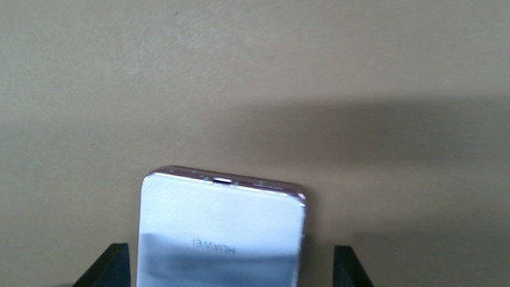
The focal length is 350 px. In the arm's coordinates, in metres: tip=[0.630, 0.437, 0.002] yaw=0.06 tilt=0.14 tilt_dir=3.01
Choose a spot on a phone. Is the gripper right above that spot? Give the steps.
Phone: pixel (222, 262)
Where the gripper would land: (235, 254)
Offset right in the image ≈ -0.003 m
Offset up in the image ≈ 0.001 m
Image right, in the arm's axes = (cos(yaw), sin(yaw)) = (cos(0.06), sin(0.06)) = (0.998, 0.060)
Image up, in the arm's axes = (-sin(yaw), cos(yaw)) = (-0.060, 0.998)
Move = offset right · image right + offset up · image up = -0.003 · (0.998, 0.060) + 0.001 · (-0.060, 0.998) = (-0.003, 0.001) m
New position = tip + move = (0.630, 0.437) + (-0.003, 0.001) = (0.627, 0.438) m
Distance to move = √((-0.003)² + 0.001²) = 0.003 m
Lined up (within 0.02 m)? 0.003 < 0.02, so yes
